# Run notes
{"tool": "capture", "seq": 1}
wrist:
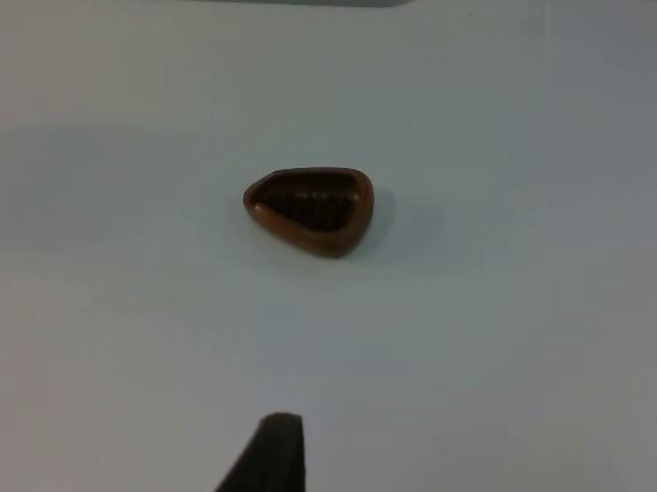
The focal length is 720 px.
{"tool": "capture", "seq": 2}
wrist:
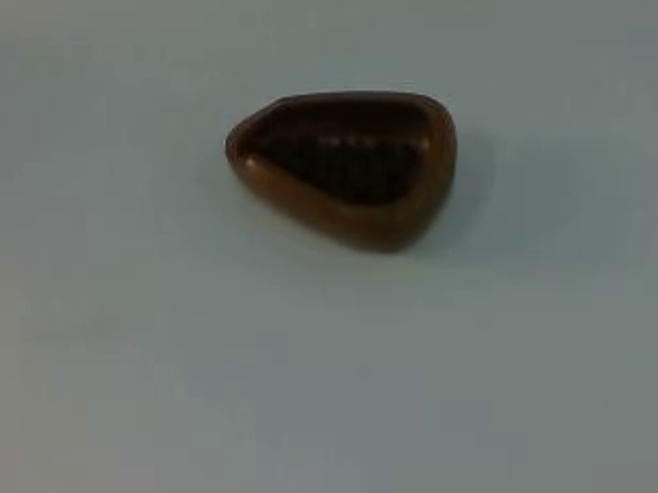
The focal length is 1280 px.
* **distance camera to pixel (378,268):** 51 centimetres
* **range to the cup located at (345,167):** 53 centimetres
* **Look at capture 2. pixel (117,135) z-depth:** 57 centimetres
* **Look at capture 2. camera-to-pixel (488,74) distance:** 57 centimetres
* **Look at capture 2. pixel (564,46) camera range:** 58 centimetres
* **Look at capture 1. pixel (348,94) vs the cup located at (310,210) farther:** Pixel (348,94)
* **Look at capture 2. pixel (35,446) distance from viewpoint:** 46 centimetres
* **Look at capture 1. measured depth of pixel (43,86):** 66 centimetres
